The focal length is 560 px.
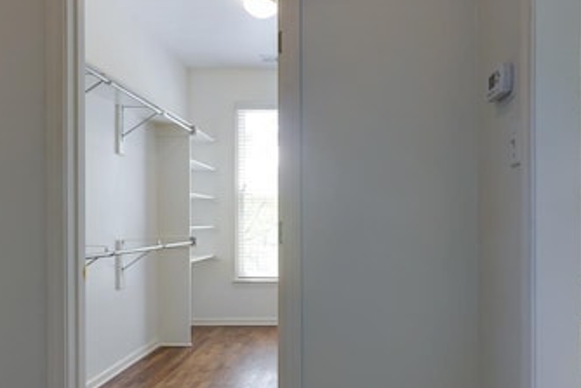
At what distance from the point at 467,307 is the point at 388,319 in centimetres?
28

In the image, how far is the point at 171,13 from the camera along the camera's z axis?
424cm

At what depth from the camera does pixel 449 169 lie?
1.94 meters

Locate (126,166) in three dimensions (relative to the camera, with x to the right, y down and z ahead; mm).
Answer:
(-1182, -193, 4272)

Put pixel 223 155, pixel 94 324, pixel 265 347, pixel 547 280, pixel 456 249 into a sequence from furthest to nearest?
pixel 223 155
pixel 265 347
pixel 94 324
pixel 456 249
pixel 547 280

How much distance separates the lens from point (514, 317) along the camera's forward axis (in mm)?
1471

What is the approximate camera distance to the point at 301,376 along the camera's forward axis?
6.37 ft

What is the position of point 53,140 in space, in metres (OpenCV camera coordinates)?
(-0.81, -0.18, 2.05)

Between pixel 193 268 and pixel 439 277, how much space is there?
4231 millimetres

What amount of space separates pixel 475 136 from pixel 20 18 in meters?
1.64

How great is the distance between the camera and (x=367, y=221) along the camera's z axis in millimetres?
1966

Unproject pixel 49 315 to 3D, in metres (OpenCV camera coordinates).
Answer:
(-0.82, 0.43, 2.02)

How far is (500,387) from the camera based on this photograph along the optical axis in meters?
1.60

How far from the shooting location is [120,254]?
3.81 meters

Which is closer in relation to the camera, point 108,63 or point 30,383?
point 30,383

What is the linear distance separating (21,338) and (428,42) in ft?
5.77

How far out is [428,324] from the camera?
1915 mm

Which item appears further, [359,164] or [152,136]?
[152,136]

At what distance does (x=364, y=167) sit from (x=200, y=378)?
99.1 inches

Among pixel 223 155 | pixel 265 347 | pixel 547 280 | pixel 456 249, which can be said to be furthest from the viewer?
pixel 223 155

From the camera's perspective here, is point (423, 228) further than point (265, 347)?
No

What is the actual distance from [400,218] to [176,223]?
3222 mm

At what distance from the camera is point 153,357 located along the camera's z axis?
4567mm
